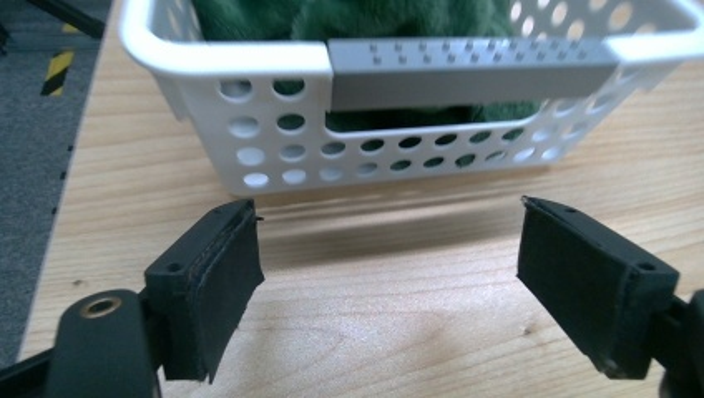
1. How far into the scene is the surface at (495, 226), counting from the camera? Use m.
0.154 m
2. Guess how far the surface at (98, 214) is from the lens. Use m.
0.140 m
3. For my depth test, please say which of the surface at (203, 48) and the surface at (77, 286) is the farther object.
the surface at (77, 286)
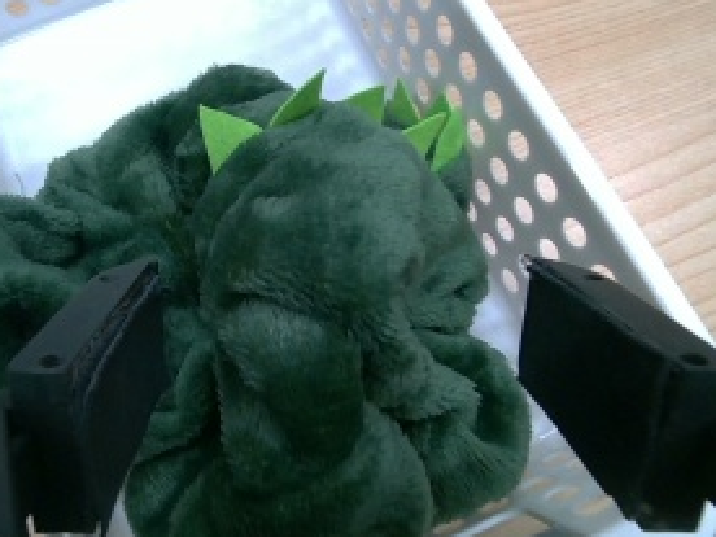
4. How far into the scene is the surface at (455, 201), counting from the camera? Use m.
0.172 m
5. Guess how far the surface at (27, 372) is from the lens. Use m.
0.060 m
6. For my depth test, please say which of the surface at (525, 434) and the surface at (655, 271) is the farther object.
the surface at (525, 434)
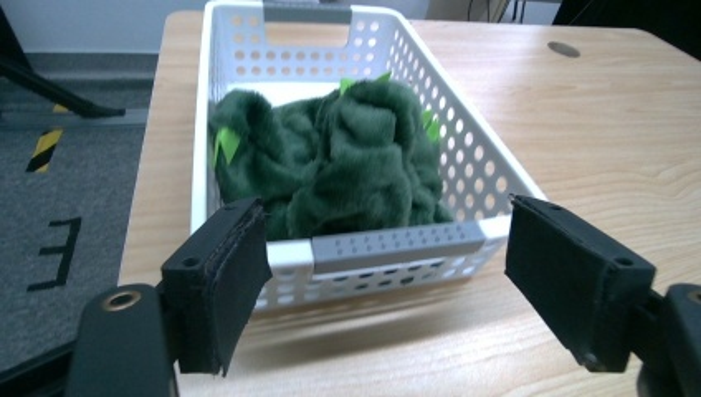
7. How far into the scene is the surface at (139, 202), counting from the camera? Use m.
0.241 m
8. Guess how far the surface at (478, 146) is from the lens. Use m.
0.230 m
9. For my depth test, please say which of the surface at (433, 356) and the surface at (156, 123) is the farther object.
the surface at (156, 123)
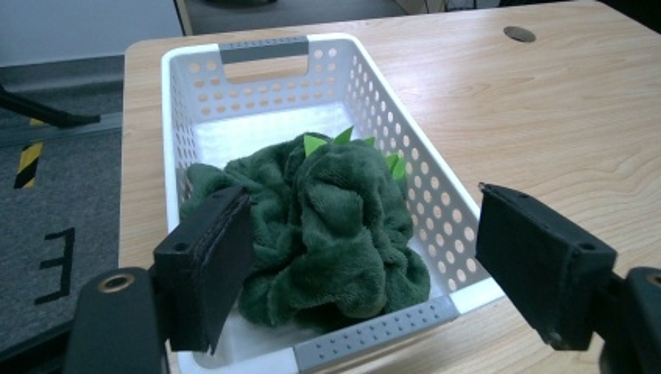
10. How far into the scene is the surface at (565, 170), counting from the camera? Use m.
0.336 m
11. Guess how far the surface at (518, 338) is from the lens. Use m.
0.231 m
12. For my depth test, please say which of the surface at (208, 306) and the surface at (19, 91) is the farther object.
the surface at (19, 91)
